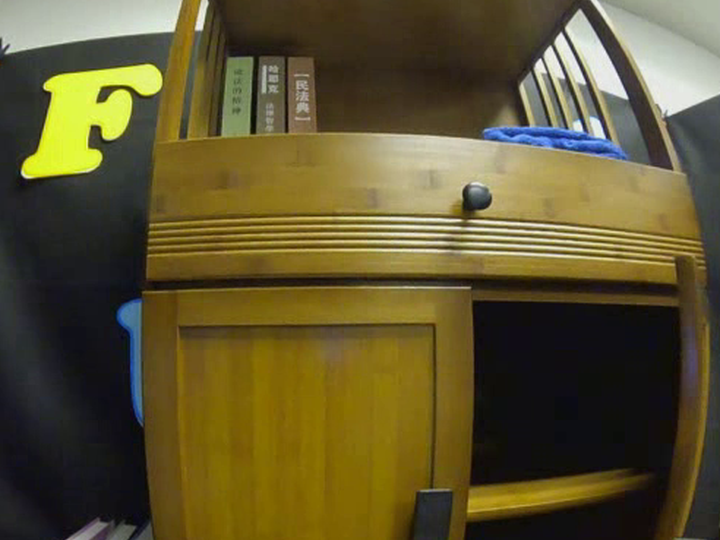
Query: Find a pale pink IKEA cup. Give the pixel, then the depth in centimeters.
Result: Pale pink IKEA cup not found
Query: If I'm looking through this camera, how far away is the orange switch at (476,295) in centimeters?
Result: No orange switch in view
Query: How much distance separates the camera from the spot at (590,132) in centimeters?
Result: 22.8 cm
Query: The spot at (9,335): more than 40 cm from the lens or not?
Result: No
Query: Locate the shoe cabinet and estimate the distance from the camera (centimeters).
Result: (414,236), 13.6 cm
